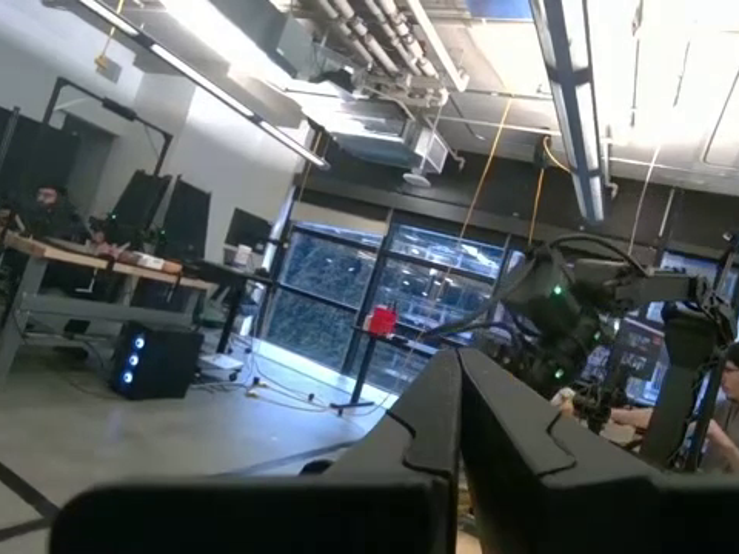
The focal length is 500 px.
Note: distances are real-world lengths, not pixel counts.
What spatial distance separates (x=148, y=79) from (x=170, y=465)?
10.473 feet

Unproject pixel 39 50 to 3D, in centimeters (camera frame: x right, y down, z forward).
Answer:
(-234.8, -162.6, 380.0)

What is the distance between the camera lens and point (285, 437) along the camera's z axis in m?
3.474

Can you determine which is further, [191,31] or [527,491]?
[191,31]

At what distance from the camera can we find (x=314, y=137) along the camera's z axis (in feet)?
18.281

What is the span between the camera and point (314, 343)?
17.709ft

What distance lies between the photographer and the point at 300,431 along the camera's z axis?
369.3 centimetres

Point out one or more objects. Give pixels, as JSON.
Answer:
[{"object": "little upward", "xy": [459, 447]}]

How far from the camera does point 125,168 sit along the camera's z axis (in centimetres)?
407.4

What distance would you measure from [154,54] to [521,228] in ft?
11.245

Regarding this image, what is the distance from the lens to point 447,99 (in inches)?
160.36

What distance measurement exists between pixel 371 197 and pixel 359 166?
415 millimetres

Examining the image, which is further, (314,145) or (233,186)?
(314,145)

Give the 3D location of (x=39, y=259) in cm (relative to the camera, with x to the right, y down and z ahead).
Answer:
(-190.2, -10.2, 306.7)

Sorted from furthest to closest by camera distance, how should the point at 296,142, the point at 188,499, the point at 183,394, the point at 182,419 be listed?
the point at 296,142 → the point at 183,394 → the point at 182,419 → the point at 188,499

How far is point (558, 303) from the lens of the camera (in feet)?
1.601

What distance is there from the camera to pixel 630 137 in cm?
373.3

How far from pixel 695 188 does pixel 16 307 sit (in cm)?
501.4
